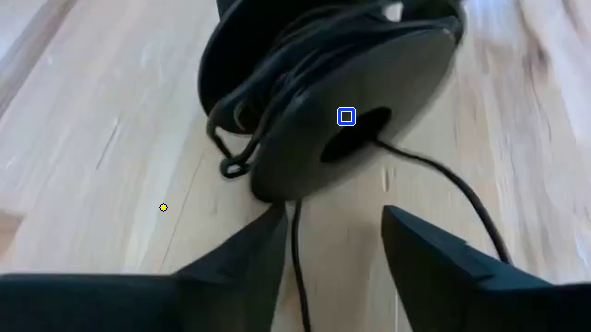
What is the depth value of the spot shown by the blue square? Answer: 81 mm
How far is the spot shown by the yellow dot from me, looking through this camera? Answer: 107 mm
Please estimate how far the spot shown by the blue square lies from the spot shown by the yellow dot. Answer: 72 mm
